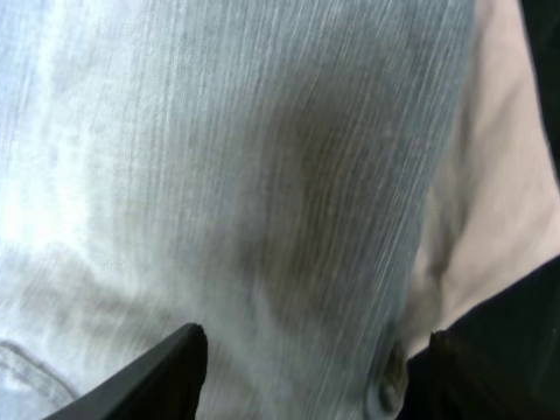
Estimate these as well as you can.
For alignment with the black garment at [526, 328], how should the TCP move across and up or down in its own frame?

right 74 mm / down 24 mm

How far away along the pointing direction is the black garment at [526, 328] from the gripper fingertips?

around 31 mm

